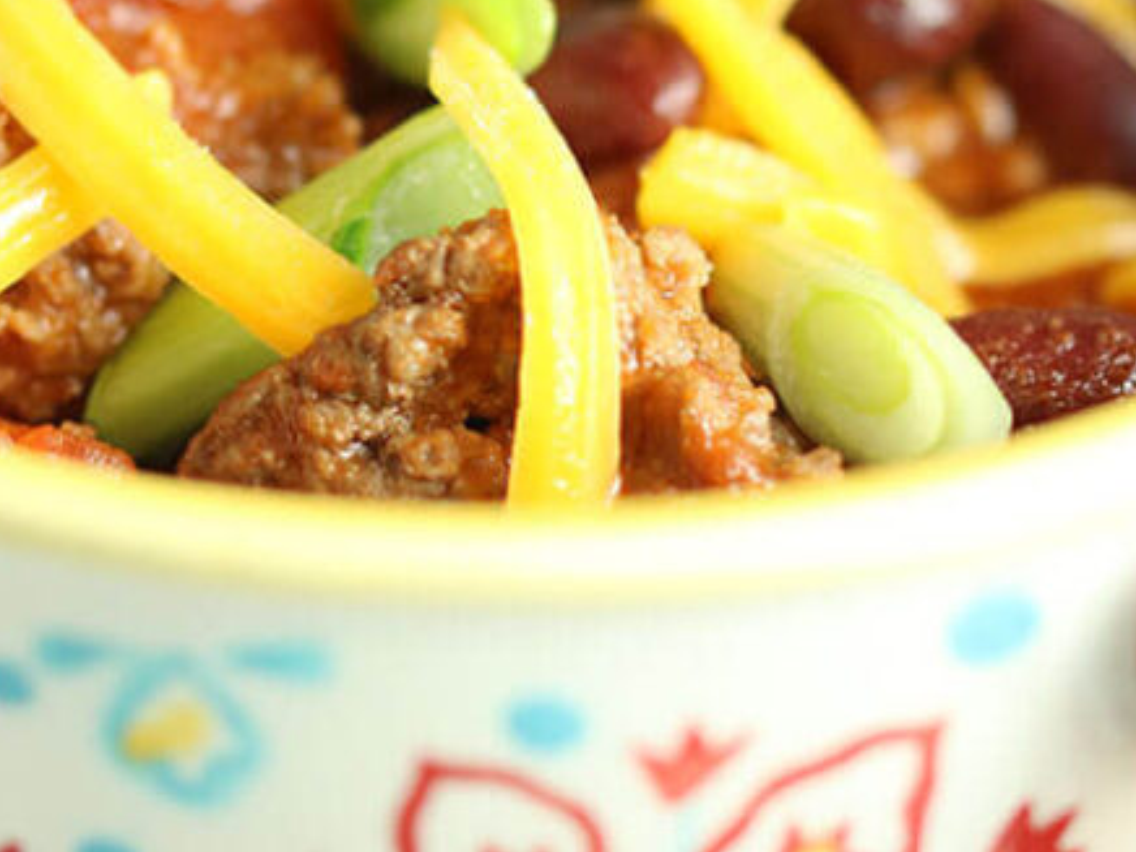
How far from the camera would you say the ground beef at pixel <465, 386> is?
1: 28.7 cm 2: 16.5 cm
1
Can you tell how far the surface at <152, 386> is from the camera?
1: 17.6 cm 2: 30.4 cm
2
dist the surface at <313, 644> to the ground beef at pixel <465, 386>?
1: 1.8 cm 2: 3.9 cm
2
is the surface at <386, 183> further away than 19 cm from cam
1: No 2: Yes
2
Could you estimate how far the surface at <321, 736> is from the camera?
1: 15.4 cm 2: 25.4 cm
2
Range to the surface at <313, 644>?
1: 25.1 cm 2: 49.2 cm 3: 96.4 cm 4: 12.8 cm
1
